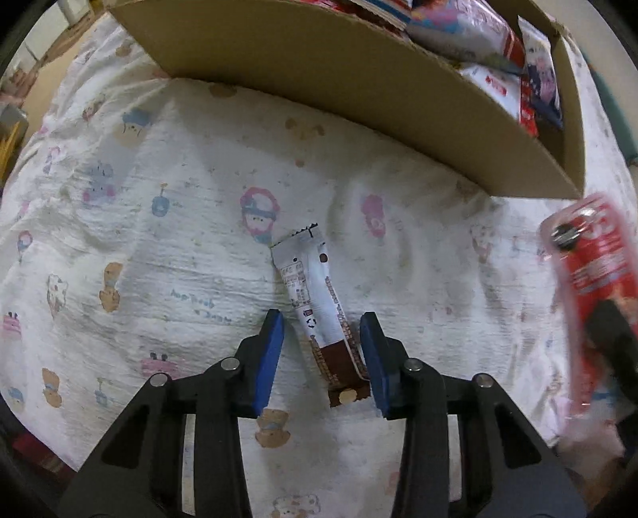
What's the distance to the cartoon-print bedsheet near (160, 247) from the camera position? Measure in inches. 4.1 inches
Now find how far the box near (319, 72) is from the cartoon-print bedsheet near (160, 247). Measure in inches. 4.6 inches
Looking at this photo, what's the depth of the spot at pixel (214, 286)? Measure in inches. 4.3 inches
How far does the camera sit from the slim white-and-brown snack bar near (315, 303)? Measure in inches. 4.6 inches
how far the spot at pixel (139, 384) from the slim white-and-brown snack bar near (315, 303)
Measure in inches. 4.3 inches
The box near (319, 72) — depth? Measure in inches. 3.7 inches
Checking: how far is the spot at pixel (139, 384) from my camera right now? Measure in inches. 3.6 inches
